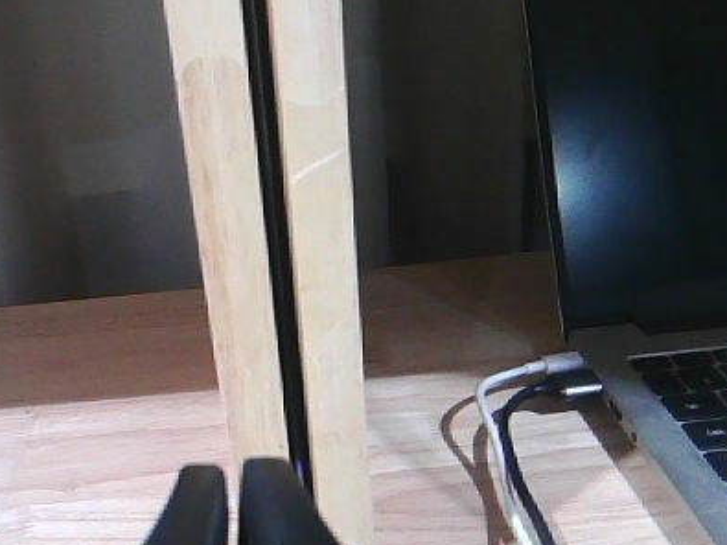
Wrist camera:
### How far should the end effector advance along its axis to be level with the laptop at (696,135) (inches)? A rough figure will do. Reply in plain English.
The laptop at (696,135) lies ahead of the gripper tips, along the gripper axis, by 13 inches.

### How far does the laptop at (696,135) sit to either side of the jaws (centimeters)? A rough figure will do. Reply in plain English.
The horizontal offset in the image from the tool tip to the laptop at (696,135) is 23 centimeters to the right.

